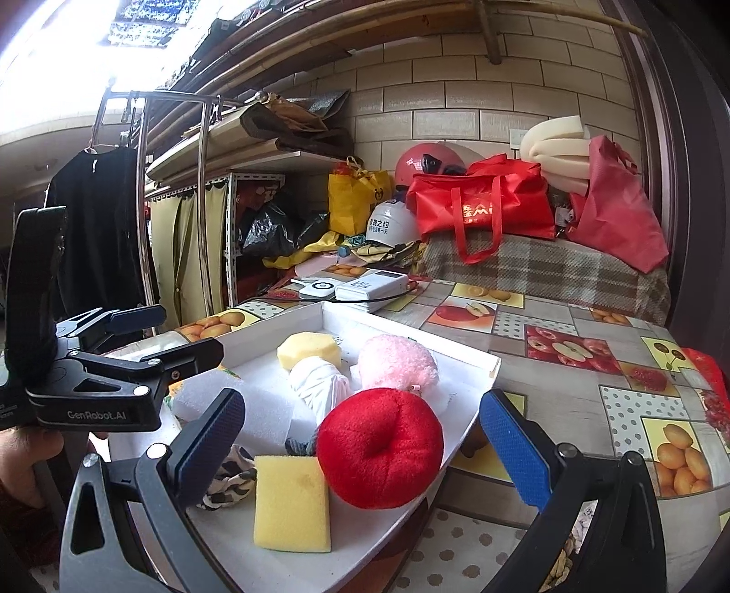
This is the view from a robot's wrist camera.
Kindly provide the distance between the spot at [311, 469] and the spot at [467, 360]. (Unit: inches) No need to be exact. Straight line: 7in.
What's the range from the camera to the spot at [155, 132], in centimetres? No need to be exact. The camera is 129cm from the spot at [155, 132].
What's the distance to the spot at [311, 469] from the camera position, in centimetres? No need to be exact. 14cm from the camera.
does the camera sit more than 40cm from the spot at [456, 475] No
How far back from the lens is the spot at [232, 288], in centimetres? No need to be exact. 108cm or so.
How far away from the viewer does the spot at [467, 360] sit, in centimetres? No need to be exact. Depth: 26cm.
